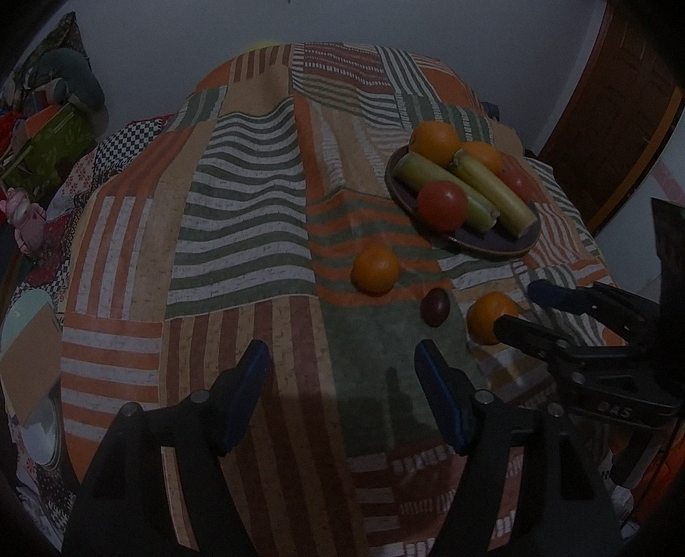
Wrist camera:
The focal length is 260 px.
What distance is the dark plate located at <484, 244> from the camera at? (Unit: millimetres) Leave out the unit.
223
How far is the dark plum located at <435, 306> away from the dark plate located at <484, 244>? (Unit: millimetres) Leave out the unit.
99
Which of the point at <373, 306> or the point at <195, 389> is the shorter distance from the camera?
point at <195, 389>
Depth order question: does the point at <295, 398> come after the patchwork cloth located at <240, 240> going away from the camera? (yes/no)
No.
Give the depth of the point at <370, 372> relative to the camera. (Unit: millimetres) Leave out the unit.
148
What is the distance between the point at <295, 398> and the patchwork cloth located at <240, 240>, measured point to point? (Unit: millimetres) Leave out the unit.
132
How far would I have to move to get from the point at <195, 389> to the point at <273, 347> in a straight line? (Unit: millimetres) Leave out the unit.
59
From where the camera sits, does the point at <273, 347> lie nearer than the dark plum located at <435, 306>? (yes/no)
Yes.
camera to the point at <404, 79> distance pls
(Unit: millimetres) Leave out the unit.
432
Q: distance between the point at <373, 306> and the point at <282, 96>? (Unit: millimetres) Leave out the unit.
303
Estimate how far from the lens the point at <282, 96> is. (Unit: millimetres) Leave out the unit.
291
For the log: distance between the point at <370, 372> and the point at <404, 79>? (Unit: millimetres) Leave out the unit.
563
